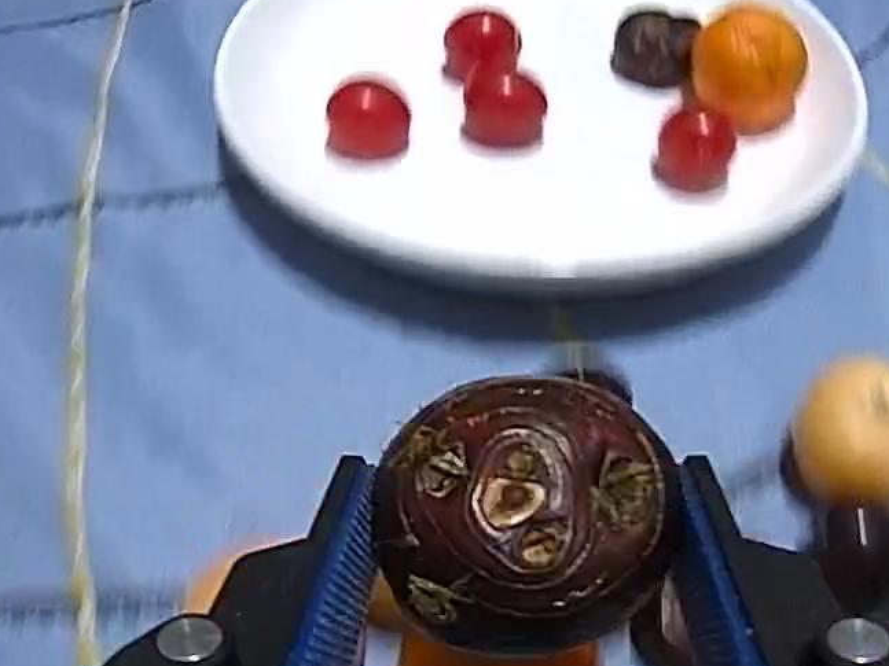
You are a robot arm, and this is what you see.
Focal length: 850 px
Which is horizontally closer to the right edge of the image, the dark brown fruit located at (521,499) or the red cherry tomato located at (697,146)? the red cherry tomato
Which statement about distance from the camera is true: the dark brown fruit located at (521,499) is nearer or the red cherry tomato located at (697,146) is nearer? the dark brown fruit is nearer
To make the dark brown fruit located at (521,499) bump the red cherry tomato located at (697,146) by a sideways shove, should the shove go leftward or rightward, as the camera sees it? rightward
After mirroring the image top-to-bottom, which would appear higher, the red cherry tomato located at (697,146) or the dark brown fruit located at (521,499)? the dark brown fruit
